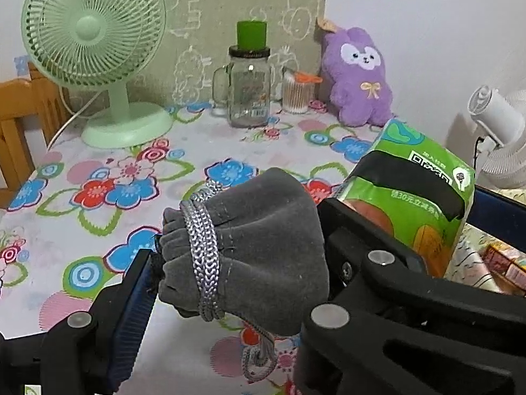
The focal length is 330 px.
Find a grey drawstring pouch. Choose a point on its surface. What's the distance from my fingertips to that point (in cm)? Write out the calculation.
Where the fingertips would meet: pixel (230, 258), depth: about 13.1 cm
Grey drawstring pouch: pixel (264, 275), depth: about 9.2 cm
Forward = object depth - fingertip depth = 9.2 - 13.1 = -3.9 cm
Right of the fingertips: about 1.0 cm
Down from the fingertips: about -0.5 cm
Straight-line distance = sqrt(forward^2 + right^2 + down^2) = sqrt((-3.9)^2 + 1.0^2 + (-0.5)^2) = 4.1 cm
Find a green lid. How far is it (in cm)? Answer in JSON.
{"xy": [249, 30], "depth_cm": 51.5}
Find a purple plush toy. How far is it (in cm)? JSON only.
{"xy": [354, 64], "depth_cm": 58.8}
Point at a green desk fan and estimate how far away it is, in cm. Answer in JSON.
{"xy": [94, 11], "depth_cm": 37.6}
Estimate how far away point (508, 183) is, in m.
0.626
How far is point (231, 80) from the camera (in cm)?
55.4
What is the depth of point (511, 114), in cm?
59.5
